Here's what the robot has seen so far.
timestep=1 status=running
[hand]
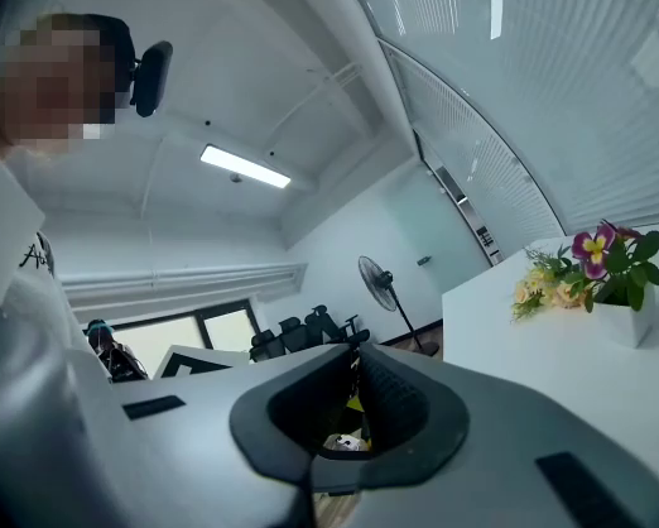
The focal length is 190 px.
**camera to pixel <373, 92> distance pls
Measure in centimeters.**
203 centimeters

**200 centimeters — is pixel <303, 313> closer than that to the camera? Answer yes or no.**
no

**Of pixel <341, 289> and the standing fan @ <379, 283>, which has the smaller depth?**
the standing fan @ <379, 283>

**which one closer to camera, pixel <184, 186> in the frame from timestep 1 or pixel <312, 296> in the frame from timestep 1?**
pixel <184, 186> in the frame from timestep 1

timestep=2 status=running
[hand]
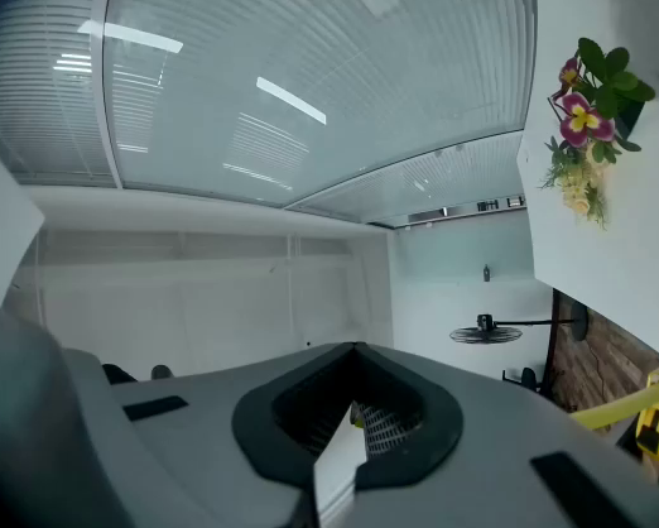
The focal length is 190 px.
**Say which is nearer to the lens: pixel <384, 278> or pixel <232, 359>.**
pixel <232, 359>

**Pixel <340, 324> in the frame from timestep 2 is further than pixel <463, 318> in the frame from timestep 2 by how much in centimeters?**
130 centimeters

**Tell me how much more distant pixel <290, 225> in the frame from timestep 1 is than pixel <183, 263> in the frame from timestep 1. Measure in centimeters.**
160 centimeters

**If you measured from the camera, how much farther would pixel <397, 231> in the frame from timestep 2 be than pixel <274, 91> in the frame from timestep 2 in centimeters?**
248 centimeters

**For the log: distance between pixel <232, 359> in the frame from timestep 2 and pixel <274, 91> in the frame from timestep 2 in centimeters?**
256 centimeters

